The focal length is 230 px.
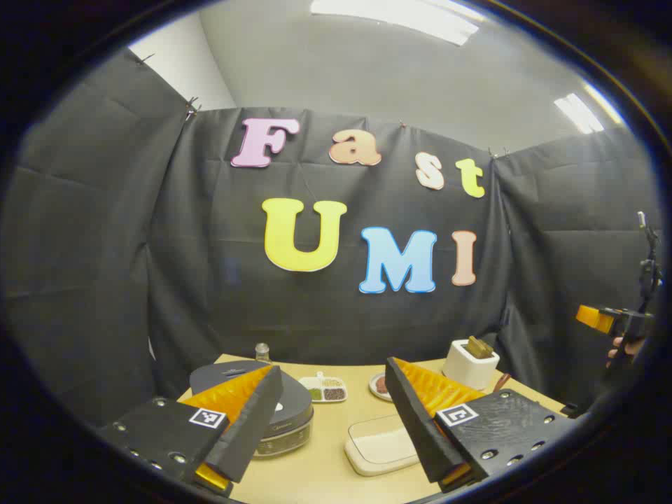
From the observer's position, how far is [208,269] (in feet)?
2.69

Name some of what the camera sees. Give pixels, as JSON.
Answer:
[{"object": "rice cooker", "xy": [280, 416]}]

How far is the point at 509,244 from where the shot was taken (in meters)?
0.97

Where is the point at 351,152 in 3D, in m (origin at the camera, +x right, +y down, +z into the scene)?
(0.071, -0.525, 0.949)

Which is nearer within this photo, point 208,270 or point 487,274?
point 208,270

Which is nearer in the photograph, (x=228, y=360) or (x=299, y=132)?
(x=228, y=360)

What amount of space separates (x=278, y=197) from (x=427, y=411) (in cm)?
92.9

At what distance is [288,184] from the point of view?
0.90 m

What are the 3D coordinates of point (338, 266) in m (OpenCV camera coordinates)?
(0.010, 0.065, 0.889)

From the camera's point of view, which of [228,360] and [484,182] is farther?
[484,182]

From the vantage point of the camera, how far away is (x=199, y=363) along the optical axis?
0.74m

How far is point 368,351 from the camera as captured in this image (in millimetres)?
877

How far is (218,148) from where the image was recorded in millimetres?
868

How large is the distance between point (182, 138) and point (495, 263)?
5.959 ft

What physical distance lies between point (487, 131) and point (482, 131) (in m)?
0.06

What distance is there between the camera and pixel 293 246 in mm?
876

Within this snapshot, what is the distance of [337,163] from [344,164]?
0.03 metres

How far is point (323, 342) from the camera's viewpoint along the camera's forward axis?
0.86 meters
